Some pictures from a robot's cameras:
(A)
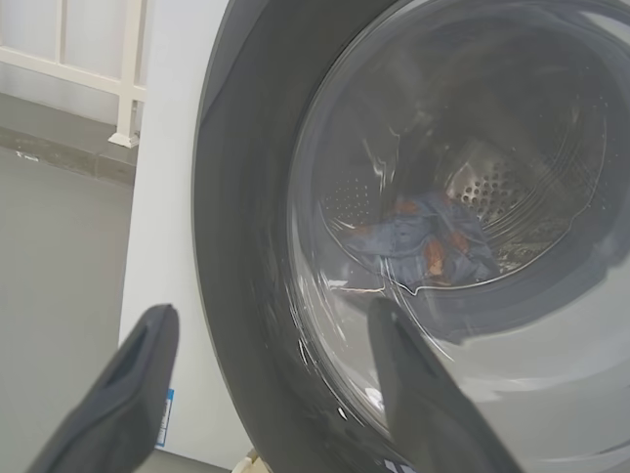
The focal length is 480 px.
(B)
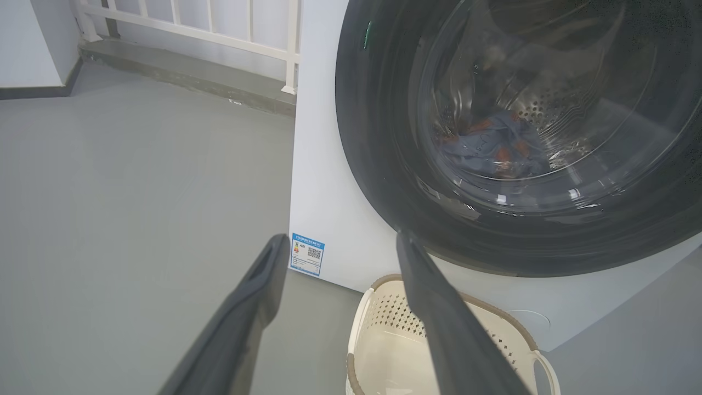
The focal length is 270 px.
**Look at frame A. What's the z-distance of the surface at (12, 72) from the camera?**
About 41.7 inches

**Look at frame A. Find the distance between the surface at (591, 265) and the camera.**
About 17.5 inches

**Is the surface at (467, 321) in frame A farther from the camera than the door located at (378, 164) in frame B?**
Yes

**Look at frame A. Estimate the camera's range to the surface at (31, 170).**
About 40.3 inches

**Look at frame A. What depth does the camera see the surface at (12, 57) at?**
About 39.4 inches

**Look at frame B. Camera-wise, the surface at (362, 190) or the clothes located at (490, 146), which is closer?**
The surface at (362, 190)

